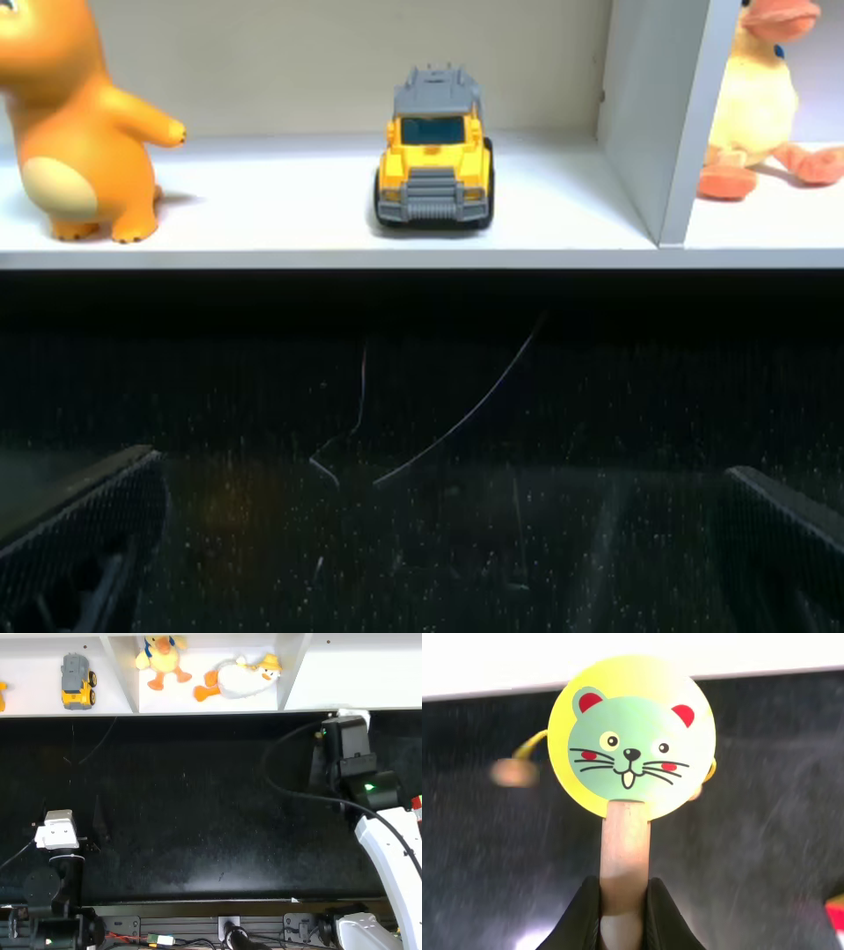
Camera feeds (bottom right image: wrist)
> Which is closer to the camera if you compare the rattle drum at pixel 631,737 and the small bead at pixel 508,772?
The rattle drum
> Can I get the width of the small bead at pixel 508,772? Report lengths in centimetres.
2.4 centimetres
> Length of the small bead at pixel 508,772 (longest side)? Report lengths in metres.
0.040 metres
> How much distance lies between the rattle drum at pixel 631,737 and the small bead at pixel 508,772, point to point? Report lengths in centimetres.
19.9 centimetres
